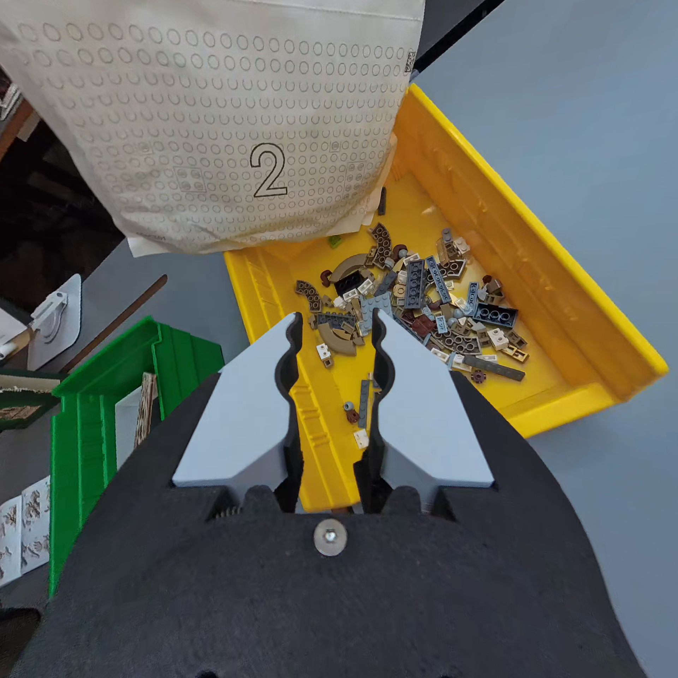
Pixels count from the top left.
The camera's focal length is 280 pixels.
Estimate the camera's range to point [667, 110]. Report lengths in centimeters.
It's about 22.7 cm away.
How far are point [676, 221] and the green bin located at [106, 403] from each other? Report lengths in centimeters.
Straight line: 64.4 cm.
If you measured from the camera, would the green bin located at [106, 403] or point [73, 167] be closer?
Pretty sure it's the green bin located at [106, 403].
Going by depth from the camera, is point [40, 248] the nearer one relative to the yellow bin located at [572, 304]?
no
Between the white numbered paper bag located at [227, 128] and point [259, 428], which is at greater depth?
The more distant is the white numbered paper bag located at [227, 128].
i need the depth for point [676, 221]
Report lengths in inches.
It's 8.4 in away.
